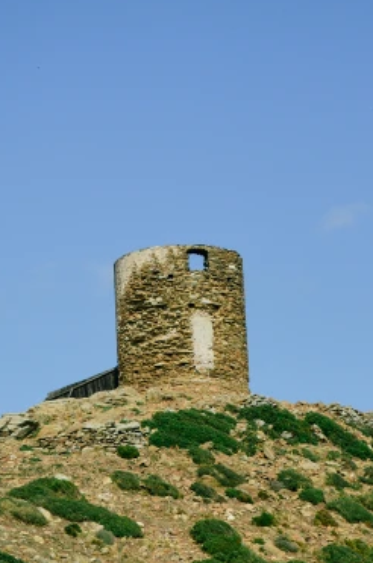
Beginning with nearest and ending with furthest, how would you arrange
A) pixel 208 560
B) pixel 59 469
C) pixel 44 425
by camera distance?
1. pixel 208 560
2. pixel 59 469
3. pixel 44 425

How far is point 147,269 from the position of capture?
3269cm

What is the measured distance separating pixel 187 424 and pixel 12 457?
448 centimetres

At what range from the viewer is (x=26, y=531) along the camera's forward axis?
21133mm

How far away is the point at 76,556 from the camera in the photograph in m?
20.7

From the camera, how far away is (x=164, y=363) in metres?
32.1

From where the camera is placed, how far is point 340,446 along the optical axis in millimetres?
31129

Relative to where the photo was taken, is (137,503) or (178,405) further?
(178,405)

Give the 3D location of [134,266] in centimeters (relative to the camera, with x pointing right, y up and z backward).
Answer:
(-147, 42, -3299)

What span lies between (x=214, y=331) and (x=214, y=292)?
1.11 metres

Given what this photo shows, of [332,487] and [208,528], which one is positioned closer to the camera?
[208,528]

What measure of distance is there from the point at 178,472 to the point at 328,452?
220 inches

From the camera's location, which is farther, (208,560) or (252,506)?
(252,506)

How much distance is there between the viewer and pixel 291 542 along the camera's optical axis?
23.9m

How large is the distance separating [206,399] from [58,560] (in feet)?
38.1

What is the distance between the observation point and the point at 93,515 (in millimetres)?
22562

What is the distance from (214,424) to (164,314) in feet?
13.4

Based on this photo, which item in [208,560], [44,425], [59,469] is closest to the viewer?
[208,560]

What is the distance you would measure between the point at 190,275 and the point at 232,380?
3.16m

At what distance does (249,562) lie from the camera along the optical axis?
2186 centimetres

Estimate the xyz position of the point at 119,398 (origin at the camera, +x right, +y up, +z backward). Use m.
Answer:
(-1.81, -3.14, -31.35)

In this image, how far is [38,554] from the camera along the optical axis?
20066 mm

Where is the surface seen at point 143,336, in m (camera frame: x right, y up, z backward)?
(-1.19, -1.52, -32.41)
